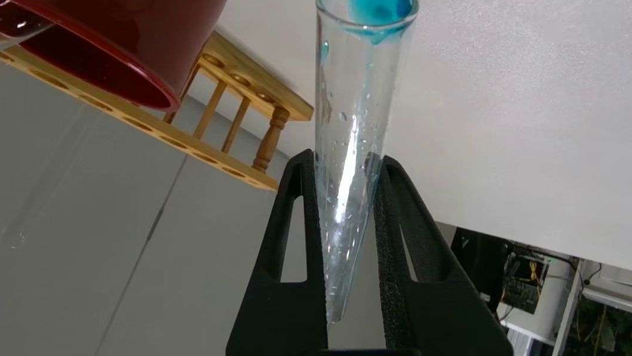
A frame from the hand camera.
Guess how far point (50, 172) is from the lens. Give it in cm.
about 41.8 centimeters
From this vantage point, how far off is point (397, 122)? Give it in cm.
about 31.9 centimeters
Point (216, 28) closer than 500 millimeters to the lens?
yep
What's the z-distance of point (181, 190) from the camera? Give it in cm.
about 53.1 centimeters
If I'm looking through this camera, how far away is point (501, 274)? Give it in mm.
about 1962 millimeters
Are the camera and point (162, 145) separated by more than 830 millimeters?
nope
